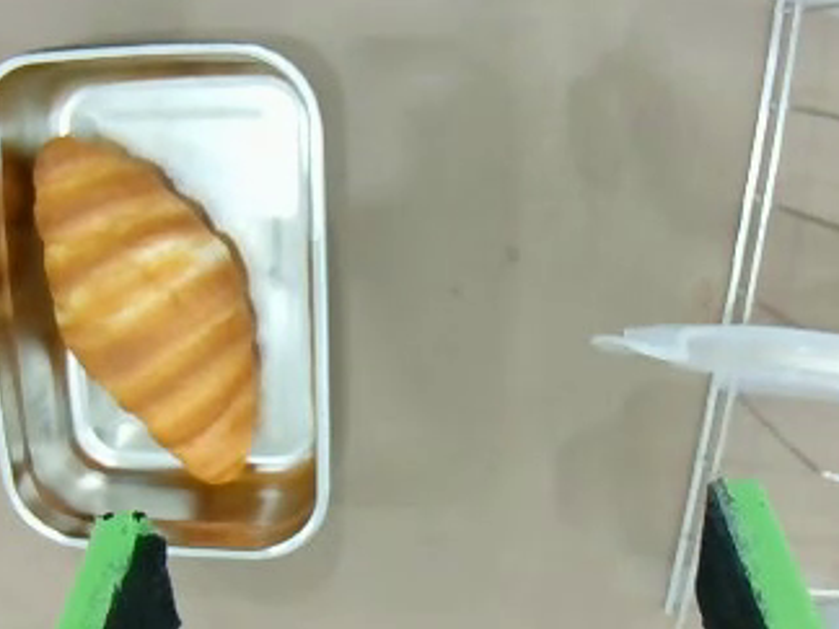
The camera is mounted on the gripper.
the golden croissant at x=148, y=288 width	7cm
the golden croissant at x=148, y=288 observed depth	33cm
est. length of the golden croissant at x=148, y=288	12cm
